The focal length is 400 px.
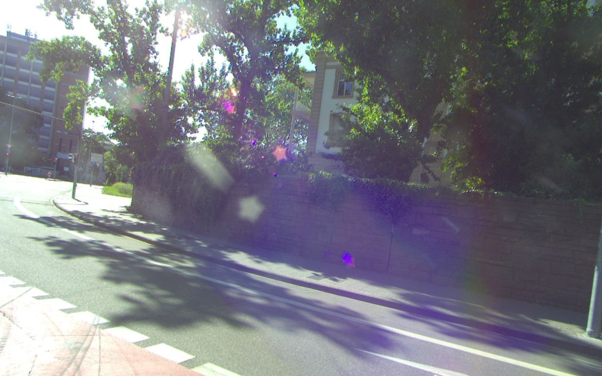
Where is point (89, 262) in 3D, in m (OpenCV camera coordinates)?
(-4.26, 1.45, 7.87)

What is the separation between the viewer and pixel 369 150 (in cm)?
1474

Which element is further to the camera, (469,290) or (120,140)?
(120,140)

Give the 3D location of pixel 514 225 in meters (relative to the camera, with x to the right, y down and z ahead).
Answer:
(5.11, 0.87, 9.51)

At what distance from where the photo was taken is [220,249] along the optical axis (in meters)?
11.9

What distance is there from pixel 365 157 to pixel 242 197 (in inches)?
177

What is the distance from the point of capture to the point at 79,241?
1050 centimetres

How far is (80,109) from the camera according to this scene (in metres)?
24.2

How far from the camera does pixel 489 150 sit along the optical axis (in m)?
13.5

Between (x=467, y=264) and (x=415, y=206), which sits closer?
(x=467, y=264)

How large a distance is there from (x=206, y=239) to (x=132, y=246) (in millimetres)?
3070

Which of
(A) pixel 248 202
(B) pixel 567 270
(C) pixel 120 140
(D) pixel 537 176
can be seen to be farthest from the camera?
(C) pixel 120 140

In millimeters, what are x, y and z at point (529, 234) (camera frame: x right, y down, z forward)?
(5374, 1062, 9340)

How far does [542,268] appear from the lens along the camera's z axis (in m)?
9.16

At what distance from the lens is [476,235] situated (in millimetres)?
9861

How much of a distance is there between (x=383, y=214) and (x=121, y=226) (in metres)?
9.84

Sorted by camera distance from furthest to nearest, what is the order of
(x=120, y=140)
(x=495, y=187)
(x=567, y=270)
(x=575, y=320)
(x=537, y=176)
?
(x=120, y=140)
(x=495, y=187)
(x=537, y=176)
(x=567, y=270)
(x=575, y=320)

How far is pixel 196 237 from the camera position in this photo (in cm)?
1403

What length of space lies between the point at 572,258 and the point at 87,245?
11.6m

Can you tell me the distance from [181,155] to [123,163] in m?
13.0

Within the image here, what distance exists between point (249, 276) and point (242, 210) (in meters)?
5.02

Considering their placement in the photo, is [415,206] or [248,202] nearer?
[415,206]

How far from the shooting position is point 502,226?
9632 mm
